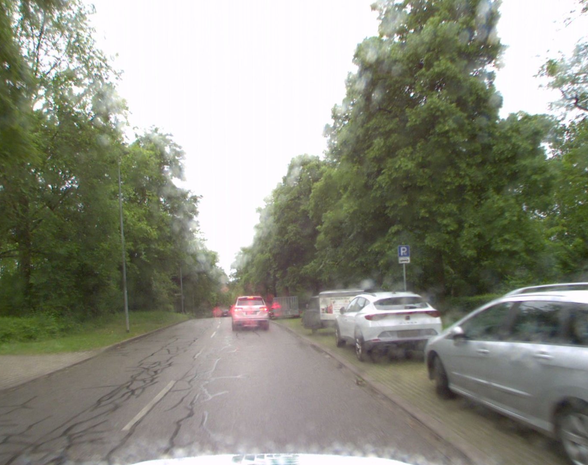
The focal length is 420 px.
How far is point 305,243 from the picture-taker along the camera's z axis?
41.5 metres

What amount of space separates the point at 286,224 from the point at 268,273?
9436 mm

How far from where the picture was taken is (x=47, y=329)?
1504cm

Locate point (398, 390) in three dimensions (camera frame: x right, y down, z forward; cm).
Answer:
(161, 242, 640)

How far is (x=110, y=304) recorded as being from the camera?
2418 cm

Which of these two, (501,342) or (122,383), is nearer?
(501,342)

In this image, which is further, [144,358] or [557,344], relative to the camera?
[144,358]

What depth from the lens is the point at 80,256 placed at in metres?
18.4

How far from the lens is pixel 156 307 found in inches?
1533

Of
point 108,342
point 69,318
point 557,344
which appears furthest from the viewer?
point 69,318

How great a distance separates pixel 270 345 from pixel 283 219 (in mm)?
29998

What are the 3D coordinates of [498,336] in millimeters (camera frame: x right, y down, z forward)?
(2190, 1116, 4624)

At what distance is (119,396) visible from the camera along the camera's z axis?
6355mm

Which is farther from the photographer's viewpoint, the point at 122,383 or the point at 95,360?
the point at 95,360

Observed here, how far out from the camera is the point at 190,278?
67467 millimetres

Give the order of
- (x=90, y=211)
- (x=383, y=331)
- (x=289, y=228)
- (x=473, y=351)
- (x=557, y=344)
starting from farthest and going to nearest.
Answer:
(x=289, y=228)
(x=90, y=211)
(x=383, y=331)
(x=473, y=351)
(x=557, y=344)

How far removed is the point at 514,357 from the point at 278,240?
37613 mm

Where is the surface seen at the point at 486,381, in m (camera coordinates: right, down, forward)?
(2.10, 1.63, 4.61)

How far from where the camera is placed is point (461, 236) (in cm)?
1665

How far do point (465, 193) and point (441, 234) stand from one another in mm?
4535

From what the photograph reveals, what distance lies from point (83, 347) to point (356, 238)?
39.0ft

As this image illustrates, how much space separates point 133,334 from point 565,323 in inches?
725

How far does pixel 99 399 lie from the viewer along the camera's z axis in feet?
20.7
